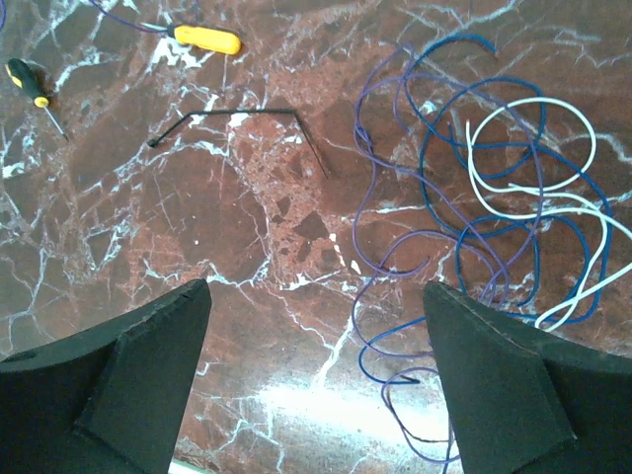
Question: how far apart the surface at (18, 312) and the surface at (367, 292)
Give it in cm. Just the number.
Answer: 46.8

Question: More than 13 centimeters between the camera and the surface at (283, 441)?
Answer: yes

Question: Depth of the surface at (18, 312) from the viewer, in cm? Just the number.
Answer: 48.9

